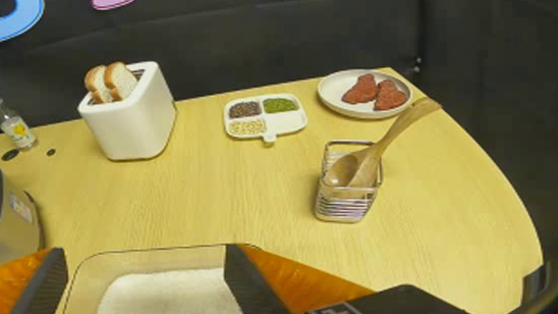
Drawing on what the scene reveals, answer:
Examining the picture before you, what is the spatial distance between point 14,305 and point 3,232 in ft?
1.032

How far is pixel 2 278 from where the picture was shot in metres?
0.076

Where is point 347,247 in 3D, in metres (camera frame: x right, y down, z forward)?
(0.108, 0.134, 0.397)

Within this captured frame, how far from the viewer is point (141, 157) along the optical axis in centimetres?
54.4

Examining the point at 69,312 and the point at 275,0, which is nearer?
the point at 69,312

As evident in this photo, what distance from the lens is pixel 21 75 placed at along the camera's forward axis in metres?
0.574

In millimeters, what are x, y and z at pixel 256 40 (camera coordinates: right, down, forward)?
(-36, -328, 733)

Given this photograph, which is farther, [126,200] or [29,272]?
[126,200]

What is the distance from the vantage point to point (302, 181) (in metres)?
0.499

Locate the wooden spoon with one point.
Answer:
(381,145)

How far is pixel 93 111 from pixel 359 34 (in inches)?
29.48

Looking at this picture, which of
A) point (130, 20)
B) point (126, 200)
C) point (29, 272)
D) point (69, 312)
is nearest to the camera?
point (29, 272)

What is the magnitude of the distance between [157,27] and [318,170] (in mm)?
513

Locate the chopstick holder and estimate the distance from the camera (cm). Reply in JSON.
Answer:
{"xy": [346, 195], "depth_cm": 38.2}

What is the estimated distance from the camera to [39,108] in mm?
664

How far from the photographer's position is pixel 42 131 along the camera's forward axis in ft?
2.126

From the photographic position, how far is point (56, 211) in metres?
0.435

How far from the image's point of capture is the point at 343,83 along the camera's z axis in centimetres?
71.9

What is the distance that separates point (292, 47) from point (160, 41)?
0.347 m
